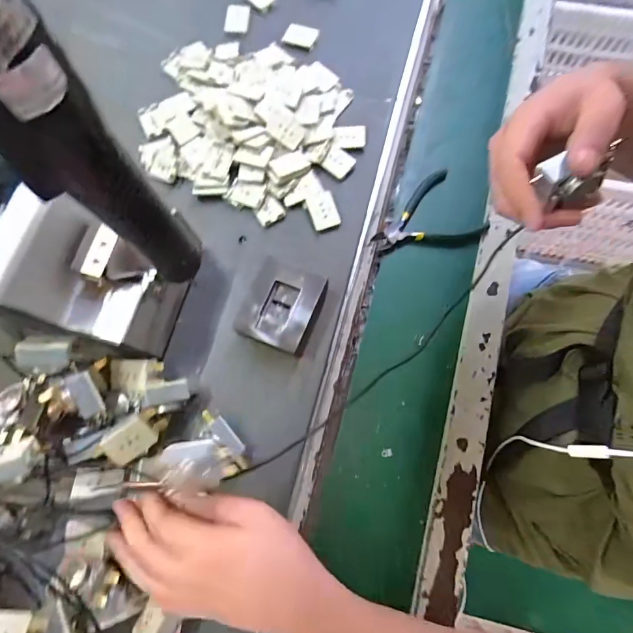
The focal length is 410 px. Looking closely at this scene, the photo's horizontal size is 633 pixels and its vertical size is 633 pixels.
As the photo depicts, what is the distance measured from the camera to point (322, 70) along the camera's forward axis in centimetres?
46.1

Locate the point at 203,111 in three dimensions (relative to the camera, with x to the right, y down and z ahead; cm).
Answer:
(-12.4, -22.6, 44.9)

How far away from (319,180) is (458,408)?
0.901ft

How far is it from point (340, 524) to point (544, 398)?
0.750ft

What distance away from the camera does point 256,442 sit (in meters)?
0.372

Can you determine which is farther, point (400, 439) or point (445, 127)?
point (445, 127)

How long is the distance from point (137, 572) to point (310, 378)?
197 mm

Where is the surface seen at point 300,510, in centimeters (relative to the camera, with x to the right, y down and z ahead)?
(-1.5, 18.2, 38.1)

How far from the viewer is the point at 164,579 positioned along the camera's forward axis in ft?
0.901

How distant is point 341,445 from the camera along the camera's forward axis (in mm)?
400

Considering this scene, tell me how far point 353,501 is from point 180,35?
0.569m

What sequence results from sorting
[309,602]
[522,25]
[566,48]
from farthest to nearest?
[566,48]
[522,25]
[309,602]

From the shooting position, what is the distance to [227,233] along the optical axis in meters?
0.431

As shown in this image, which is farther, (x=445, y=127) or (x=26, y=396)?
(x=445, y=127)

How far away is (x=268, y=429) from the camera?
37.6 cm

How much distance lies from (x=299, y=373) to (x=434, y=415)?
14.2 cm

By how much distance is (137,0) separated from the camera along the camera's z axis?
509mm

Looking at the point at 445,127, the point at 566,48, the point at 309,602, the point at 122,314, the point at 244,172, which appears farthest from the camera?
the point at 566,48

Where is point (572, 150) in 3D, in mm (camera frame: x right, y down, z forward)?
(148, -96, 235)

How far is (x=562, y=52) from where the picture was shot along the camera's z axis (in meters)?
0.793

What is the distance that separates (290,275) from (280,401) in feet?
0.393

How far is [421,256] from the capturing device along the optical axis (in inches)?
17.88

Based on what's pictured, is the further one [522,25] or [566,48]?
[566,48]
